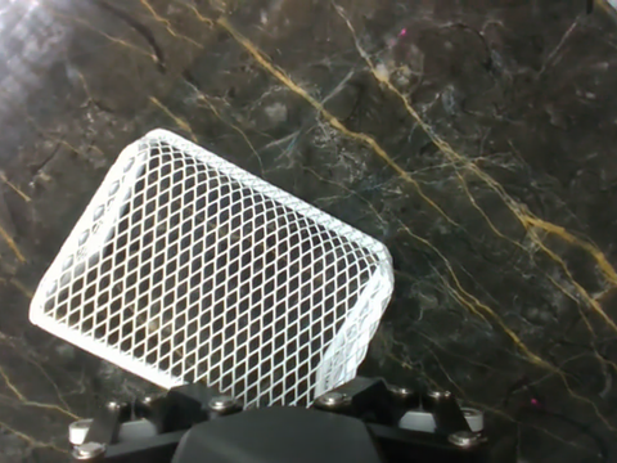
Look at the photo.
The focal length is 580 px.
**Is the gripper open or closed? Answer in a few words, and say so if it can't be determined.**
Can't tell from this view

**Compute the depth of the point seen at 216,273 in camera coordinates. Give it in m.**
0.244 meters

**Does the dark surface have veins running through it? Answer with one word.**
Yes

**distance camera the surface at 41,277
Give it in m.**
0.255 meters

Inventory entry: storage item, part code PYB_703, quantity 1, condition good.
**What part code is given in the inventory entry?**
The part code is PYB_703.

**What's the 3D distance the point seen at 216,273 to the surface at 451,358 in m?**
0.108 meters

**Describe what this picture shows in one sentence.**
A white wire mesh basket or tray sits on a dark marbled surface with golden veins, with part of a black gripper visible at the bottom edge.

